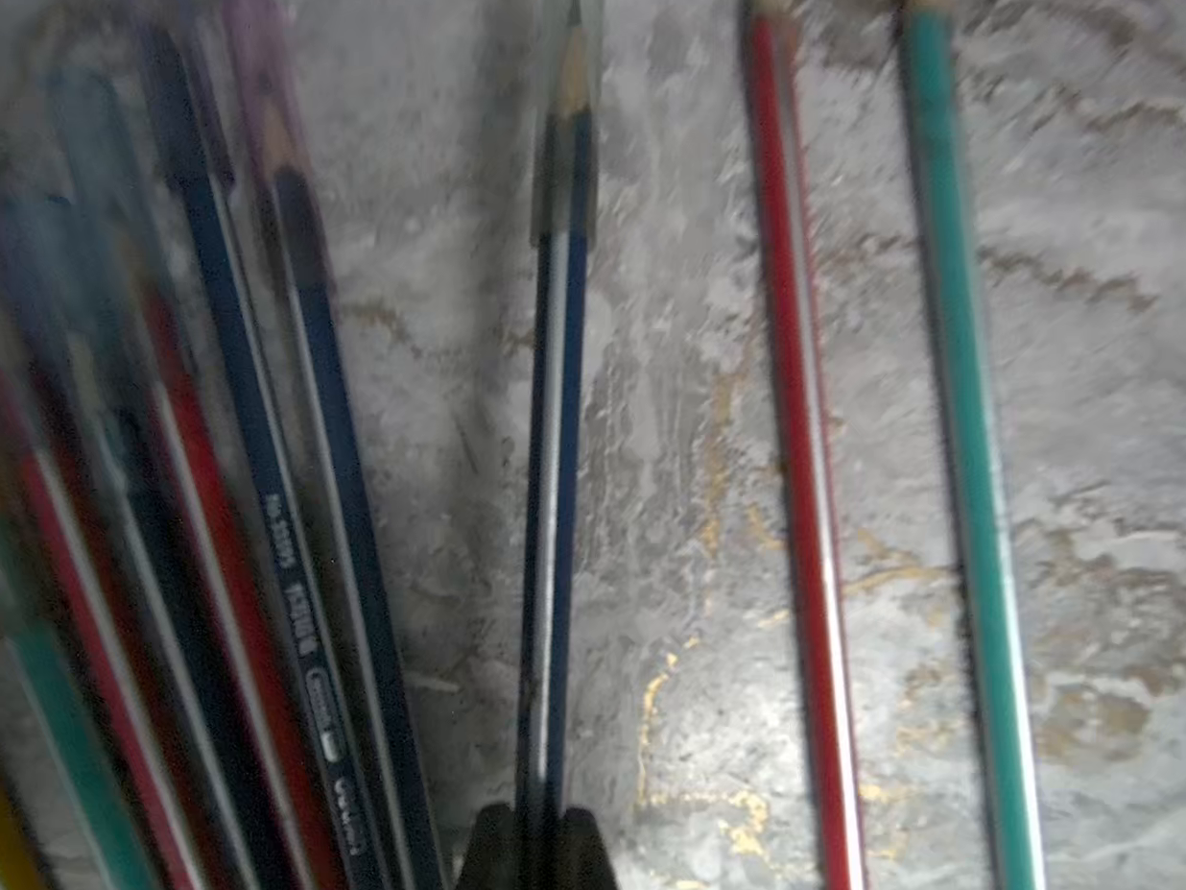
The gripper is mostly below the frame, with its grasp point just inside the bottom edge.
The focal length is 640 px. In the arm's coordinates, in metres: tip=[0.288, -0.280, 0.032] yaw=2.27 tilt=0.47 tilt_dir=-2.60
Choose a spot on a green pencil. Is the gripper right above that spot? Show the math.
Green pencil: pixel (938, 149)
Where the gripper would land: (535, 788)
Offset right in the image ≈ 0.072 m
Offset up in the image ≈ 0.107 m
Image right, in the arm's axes = (cos(yaw), sin(yaw)) = (cos(2.27), sin(2.27)) = (-0.644, 0.765)
Image up, in the arm's axes = (-sin(yaw), cos(yaw)) = (-0.765, -0.644)
Move = offset right * image right + offset up * image up = 0.072 * (-0.644, 0.765) + 0.107 * (-0.765, -0.644) = (-0.128, -0.014) m
Target = tip + move = (0.288, -0.280) + (-0.128, -0.014) = (0.160, -0.294) m
Distance to move = sqrt((-0.128)^2 + (-0.014)^2) = 0.129 m
Lined up (within 0.02 m)? 0.129 >= 0.02, so no
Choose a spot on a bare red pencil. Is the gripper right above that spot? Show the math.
Bare red pencil: pixel (772, 25)
Where the gripper would land: (535, 788)
Offset right in the image ≈ 0.042 m
Offset up in the image ≈ 0.127 m
Image right, in the arm's axes = (cos(yaw), sin(yaw)) = (cos(2.27), sin(2.27)) = (-0.644, 0.765)
Image up, in the arm's axes = (-sin(yaw), cos(yaw)) = (-0.765, -0.644)
Move = offset right * image right + offset up * image up = 0.042 * (-0.644, 0.765) + 0.127 * (-0.765, -0.644) = (-0.124, -0.050) m
Target = tip + move = (0.288, -0.280) + (-0.124, -0.050) = (0.164, -0.330) m
Distance to move = sqrt((-0.124)^2 + (-0.050)^2) = 0.134 m
Lined up (within 0.02 m)? 0.134 >= 0.02, so no
